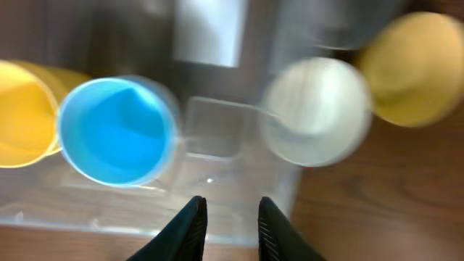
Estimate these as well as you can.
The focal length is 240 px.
Looking at this wrist-camera photo, should the end effector go up or down to be pointed right at the grey bowl at (341, 22)?
Answer:
up
Should the TCP slide left or right to align with the white label?
Answer:
left
Does the white bowl at (315, 109) sit on the left-hand side of the gripper in this picture?
Answer:
no
The grey bowl at (341, 22) right of the gripper?
Answer:
yes
Is the yellow bowl at (413, 69) on the left or right of the gripper as seen in the photo?
Answer:
right
